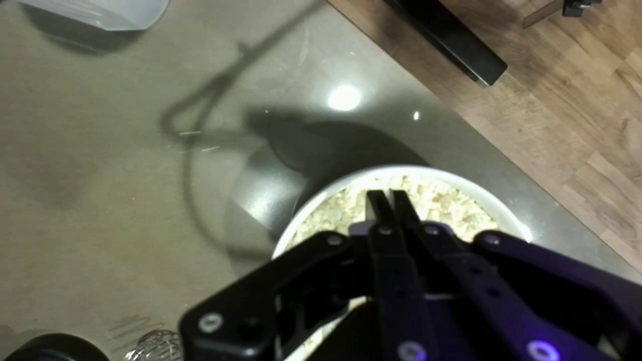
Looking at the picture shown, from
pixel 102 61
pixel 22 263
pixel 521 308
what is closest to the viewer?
pixel 521 308

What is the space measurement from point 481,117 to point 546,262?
1.18 m

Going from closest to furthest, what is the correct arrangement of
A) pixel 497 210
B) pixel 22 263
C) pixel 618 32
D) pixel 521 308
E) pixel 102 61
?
pixel 521 308, pixel 497 210, pixel 102 61, pixel 22 263, pixel 618 32

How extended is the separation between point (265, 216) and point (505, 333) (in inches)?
8.98

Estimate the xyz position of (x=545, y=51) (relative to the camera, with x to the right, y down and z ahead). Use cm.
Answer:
(68.9, -40.2, 114.0)

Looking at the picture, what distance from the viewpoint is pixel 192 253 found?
291 mm

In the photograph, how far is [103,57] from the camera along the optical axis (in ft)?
0.88

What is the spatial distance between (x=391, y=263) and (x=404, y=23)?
117.3cm

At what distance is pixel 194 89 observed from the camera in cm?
27.2

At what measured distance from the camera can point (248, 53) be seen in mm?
267

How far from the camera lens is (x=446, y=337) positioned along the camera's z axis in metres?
0.08

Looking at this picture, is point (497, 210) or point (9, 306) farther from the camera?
point (9, 306)

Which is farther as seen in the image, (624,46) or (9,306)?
(624,46)

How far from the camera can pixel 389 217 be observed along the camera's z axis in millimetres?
142

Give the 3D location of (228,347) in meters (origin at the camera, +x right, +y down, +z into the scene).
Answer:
(-0.021, 0.038, 0.083)

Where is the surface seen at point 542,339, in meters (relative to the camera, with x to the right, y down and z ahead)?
(0.042, 0.030, 0.071)

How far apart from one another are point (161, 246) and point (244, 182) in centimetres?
8.5

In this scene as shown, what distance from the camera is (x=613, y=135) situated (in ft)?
3.89

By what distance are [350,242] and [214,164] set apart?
0.19 meters

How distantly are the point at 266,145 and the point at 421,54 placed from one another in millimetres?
1010

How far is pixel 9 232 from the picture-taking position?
0.29 meters

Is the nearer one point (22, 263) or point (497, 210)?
point (497, 210)

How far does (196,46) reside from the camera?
10.50 inches
